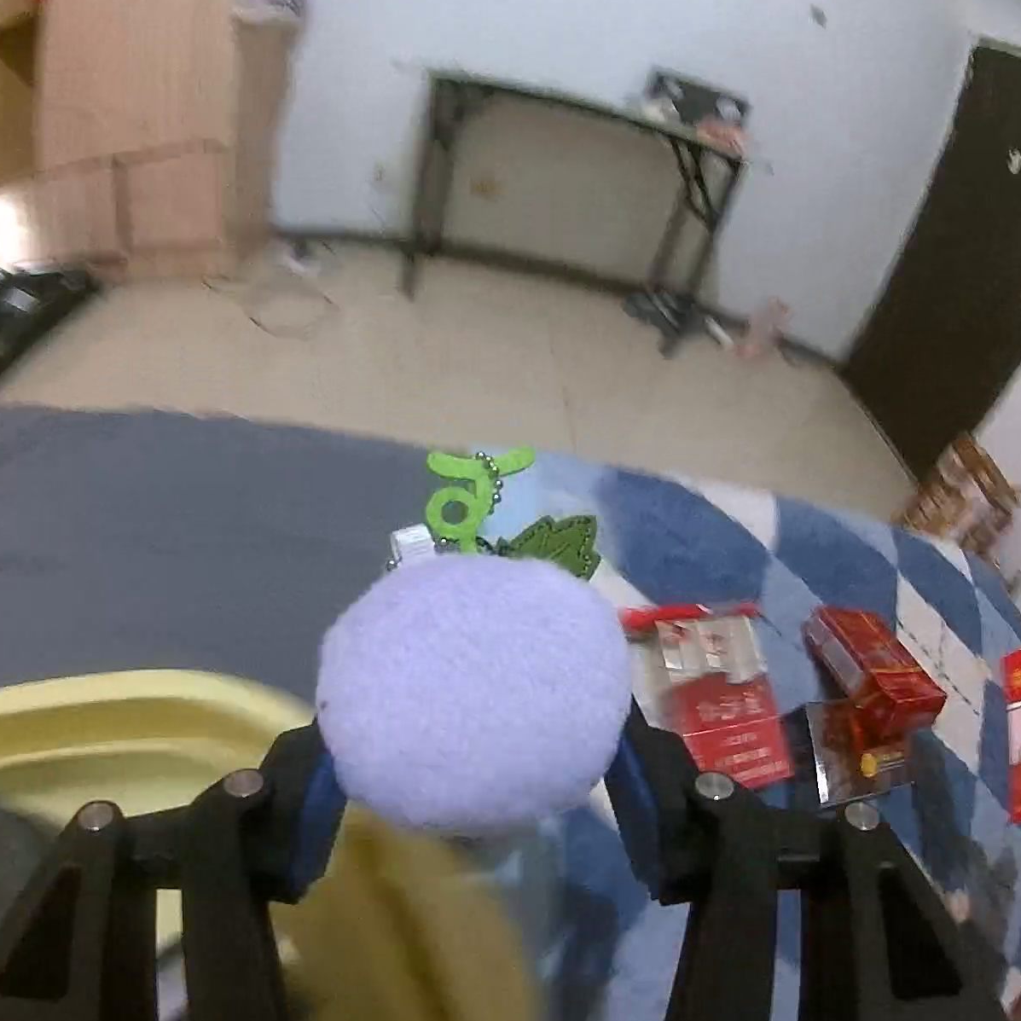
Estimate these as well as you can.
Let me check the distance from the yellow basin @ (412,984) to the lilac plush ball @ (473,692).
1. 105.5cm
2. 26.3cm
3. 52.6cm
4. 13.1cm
4
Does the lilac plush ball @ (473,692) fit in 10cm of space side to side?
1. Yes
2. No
1
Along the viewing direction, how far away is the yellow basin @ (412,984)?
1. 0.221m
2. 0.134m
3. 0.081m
2
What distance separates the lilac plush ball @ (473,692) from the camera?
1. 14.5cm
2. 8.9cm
2
